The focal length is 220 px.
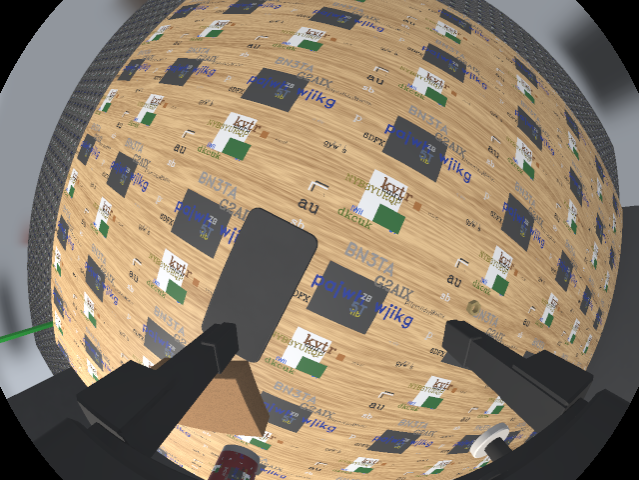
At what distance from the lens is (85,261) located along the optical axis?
0.732 ft

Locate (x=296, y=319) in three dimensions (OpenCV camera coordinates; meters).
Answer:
(-0.024, 0.082, 0.215)

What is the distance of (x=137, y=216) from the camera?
22.0 centimetres

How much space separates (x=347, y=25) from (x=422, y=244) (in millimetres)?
332

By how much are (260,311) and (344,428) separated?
0.20 m

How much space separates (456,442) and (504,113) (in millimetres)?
553

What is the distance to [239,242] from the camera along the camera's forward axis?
0.683ft

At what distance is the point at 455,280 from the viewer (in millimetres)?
212

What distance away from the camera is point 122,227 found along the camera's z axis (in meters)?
0.22

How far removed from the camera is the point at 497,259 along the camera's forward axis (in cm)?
21.0

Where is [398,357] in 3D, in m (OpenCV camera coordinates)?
(0.090, 0.134, 0.213)

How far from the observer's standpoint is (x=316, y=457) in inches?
8.49

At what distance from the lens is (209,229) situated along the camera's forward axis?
0.712 feet

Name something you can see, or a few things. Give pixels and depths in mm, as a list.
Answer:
- nut (475,308): 208 mm
- phone (260,279): 208 mm
- box (229,403): 176 mm

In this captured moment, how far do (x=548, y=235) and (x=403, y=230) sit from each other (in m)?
0.27
